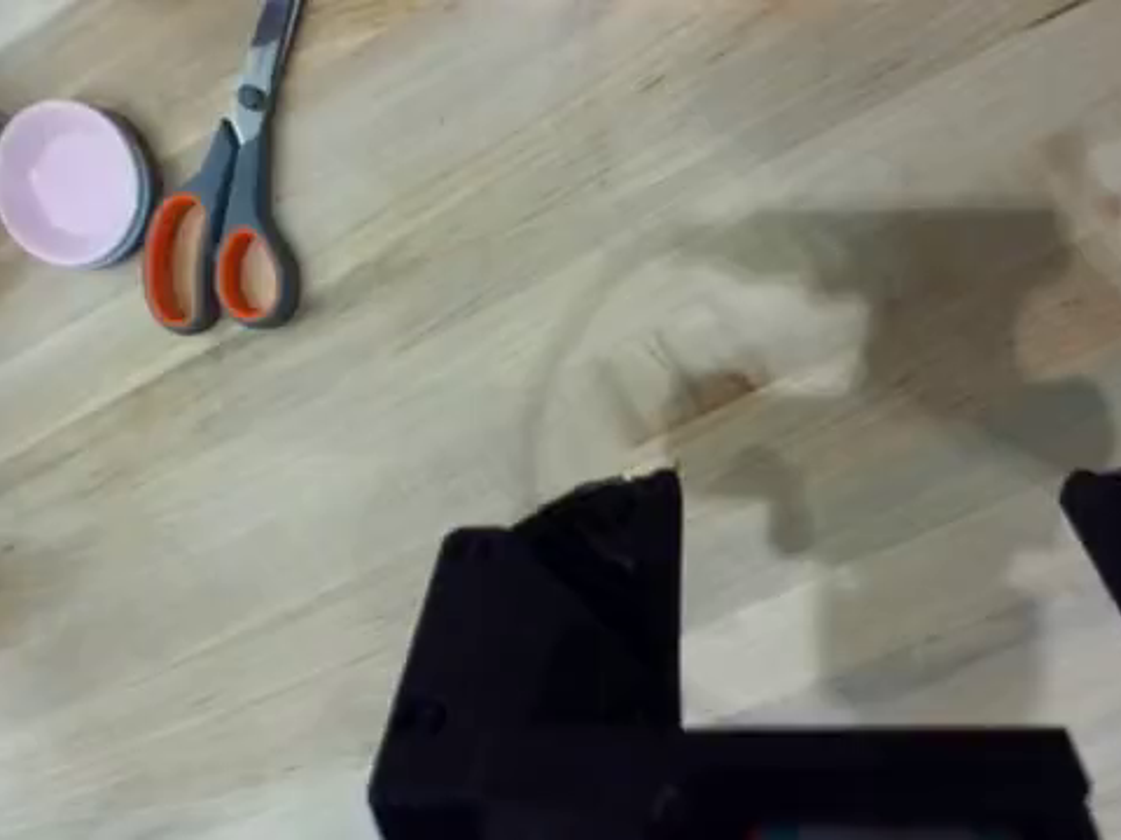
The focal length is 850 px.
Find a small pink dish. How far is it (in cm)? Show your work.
Position in the image: (73, 180)
Endpoints: (46, 262), (98, 107)
Size in the image = √((98 - 46)² + (262 - 107)²) = 163 px
Real size ≈ 8.1 cm
Depth = focal length × real size / size in the image = 850 × 8.1 / 163 = 42.2 cm
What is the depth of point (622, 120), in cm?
38.9
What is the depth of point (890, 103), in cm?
37.1
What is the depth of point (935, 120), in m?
0.37
